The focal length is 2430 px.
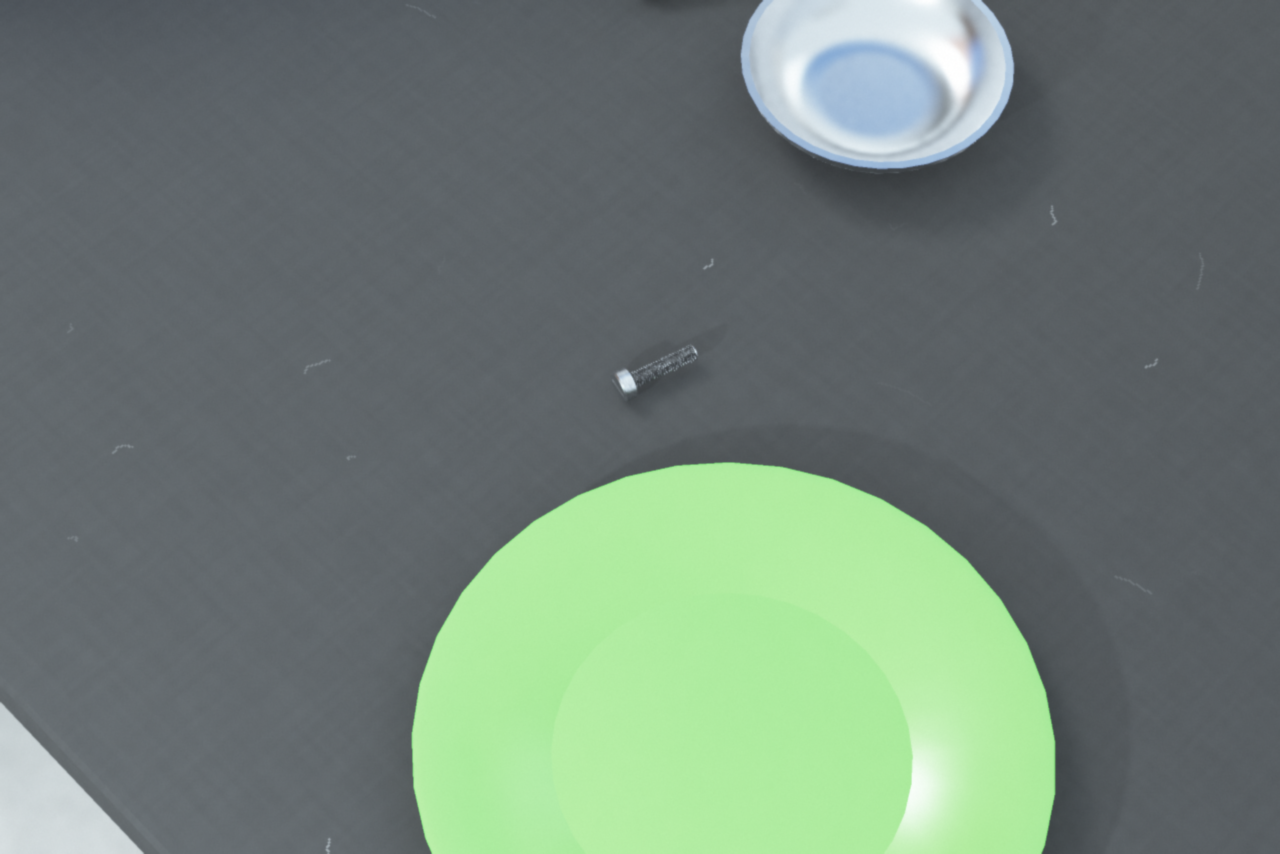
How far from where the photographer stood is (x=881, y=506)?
0.806 metres

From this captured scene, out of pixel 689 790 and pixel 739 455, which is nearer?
pixel 689 790

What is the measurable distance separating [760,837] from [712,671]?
0.193ft

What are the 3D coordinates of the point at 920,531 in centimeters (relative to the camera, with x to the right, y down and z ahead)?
(9.3, 3.5, 80.1)

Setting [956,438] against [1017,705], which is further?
[956,438]

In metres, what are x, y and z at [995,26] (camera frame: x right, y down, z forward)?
(0.133, -0.150, 0.906)

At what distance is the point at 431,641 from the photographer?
79.4 cm

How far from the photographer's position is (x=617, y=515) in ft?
2.640

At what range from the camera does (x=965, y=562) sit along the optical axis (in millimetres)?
795

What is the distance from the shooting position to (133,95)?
913 mm

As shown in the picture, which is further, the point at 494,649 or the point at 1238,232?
the point at 1238,232

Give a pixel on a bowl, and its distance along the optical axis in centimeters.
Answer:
(878, 78), 91.7 centimeters

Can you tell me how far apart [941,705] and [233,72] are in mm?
365

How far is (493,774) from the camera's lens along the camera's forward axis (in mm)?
758

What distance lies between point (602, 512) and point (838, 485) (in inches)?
3.13

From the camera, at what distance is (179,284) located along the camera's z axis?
0.868 metres

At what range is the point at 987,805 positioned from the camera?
2.474 feet

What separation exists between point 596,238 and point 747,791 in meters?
0.223
